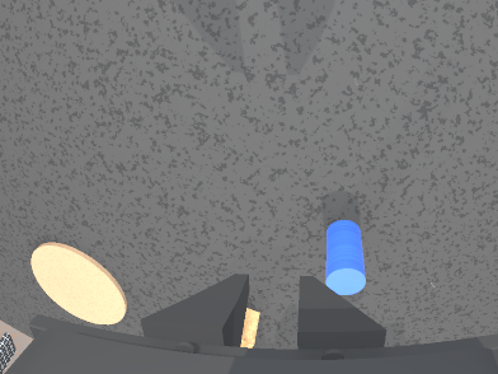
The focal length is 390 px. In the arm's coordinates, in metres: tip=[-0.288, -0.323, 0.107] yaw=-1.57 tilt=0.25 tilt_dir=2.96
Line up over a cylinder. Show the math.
Cylinder: pixel (344, 258)
Going straight down, the gripper lands at: (292, 165)
Offset right in the image ≈ 0.028 m
Offset up in the image ≈ -0.035 m
Image right, in the arm's axes = (cos(yaw), sin(yaw)) = (cos(-1.57), sin(-1.57)) = (0.001, -1.000)
Image up, in the arm's axes = (-sin(yaw), cos(yaw)) = (1.000, 0.001)
Move = offset right · image right + offset up · image up = 0.028 · (0.001, -1.000) + (-0.035) · (1.000, 0.001) = (-0.035, -0.028) m
New position = tip + move = (-0.288, -0.323) + (-0.035, -0.028) = (-0.323, -0.351) m
Distance to move = √((-0.035)² + (-0.028)²) = 0.045 m
Already lined up (within 0.02 m)? 0.045 ≥ 0.02, so no
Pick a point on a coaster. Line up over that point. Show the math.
Coaster: pixel (79, 284)
Going straight down, the gripper lands at: (292, 165)
Offset right in the image ≈ -0.172 m
Offset up in the image ≈ -0.118 m
Image right, in the arm's axes = (cos(yaw), sin(yaw)) = (cos(-1.57), sin(-1.57)) = (0.001, -1.000)
Image up, in the arm's axes = (-sin(yaw), cos(yaw)) = (1.000, 0.001)
Move = offset right · image right + offset up · image up = -0.172 · (0.001, -1.000) + (-0.118) · (1.000, 0.001) = (-0.118, 0.172) m
New position = tip + move = (-0.288, -0.323) + (-0.118, 0.172) = (-0.406, -0.151) m
Distance to move = √((-0.118)² + 0.172²) = 0.209 m
Already lined up (within 0.02 m)? 0.209 ≥ 0.02, so no
